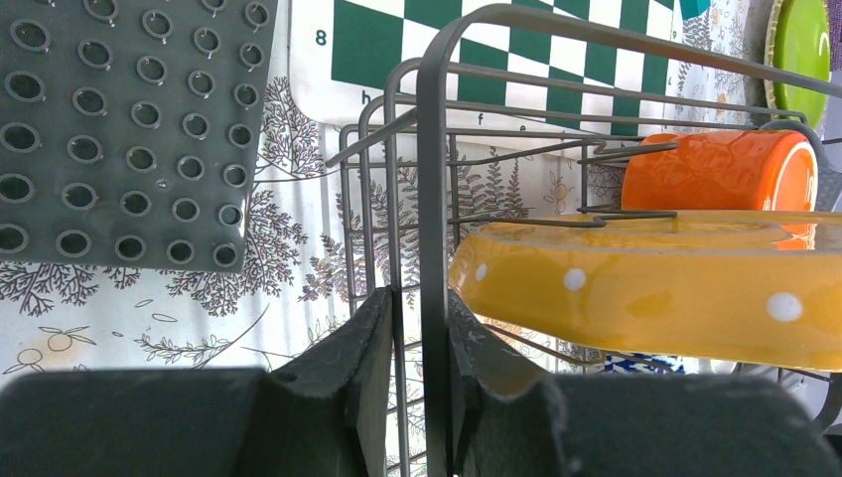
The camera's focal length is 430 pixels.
- When the chessboard seen at x=354, y=37 is moved over to the dish rack seen at x=437, y=226, does it end up farther from the camera or closer to it?
- Closer.
- If the robot picked up the glossy orange cup seen at x=732, y=169, which horizontal direction would it need to carry it to reach the chessboard seen at x=354, y=37?
- Left.
- If the dotted yellow-orange plate seen at x=711, y=283 were picked up and set down at the dish rack seen at x=437, y=226, which way would it have moved across the image: left or right?
- Left.
- Would carrying the dotted yellow-orange plate seen at x=711, y=283 to the chessboard seen at x=354, y=37 move it farther from the camera or closer to the camera?
- Farther.
- To place the dotted yellow-orange plate seen at x=711, y=283 at the chessboard seen at x=354, y=37, would a person move it down or up in the picture?
- Up.
